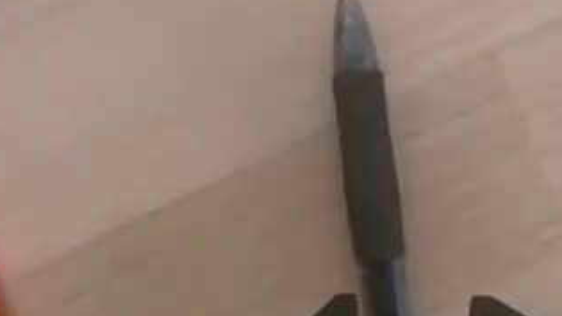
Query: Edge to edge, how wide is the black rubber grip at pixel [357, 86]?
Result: 0.010 meters.
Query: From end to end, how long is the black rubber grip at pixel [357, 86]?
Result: 0.039 meters.
